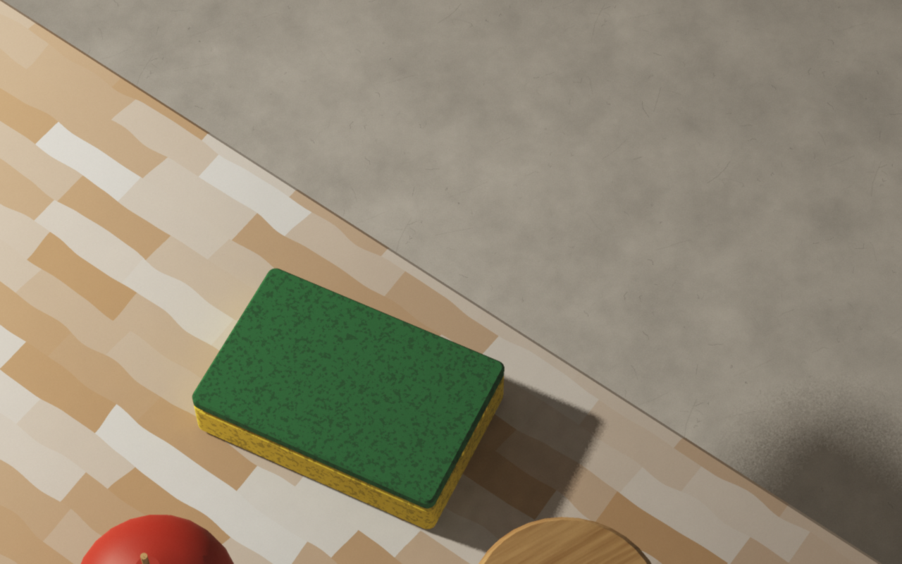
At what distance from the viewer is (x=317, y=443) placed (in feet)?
2.645

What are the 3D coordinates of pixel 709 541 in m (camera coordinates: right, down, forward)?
(0.101, 0.102, 0.813)

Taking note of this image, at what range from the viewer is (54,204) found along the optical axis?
35.26 inches

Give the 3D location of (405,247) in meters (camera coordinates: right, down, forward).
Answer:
(-0.038, -0.029, 1.740)

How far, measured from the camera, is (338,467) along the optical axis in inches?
31.63

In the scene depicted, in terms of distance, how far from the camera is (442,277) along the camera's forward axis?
1725 mm

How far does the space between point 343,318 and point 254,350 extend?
0.038m

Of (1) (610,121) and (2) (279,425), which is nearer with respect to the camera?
(2) (279,425)

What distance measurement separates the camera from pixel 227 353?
827 millimetres

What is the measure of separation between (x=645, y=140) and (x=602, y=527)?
45.33 inches

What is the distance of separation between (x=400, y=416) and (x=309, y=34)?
1085mm

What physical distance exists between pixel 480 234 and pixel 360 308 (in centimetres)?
91.2

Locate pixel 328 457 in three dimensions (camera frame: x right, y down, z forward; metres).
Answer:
(-0.047, 0.068, 0.803)

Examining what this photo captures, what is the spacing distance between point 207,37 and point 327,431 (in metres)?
1.096

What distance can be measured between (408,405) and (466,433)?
0.085 ft

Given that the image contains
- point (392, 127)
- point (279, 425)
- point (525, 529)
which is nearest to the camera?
point (525, 529)

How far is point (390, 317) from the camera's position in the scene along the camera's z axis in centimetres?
83.6

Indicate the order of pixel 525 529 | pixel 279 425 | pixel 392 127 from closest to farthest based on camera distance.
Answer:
pixel 525 529
pixel 279 425
pixel 392 127

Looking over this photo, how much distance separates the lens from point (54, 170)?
90.5 centimetres

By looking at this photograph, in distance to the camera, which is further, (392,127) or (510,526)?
(392,127)

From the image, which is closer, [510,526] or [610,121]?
[510,526]

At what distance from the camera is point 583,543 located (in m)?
0.667

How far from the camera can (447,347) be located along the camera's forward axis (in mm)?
829
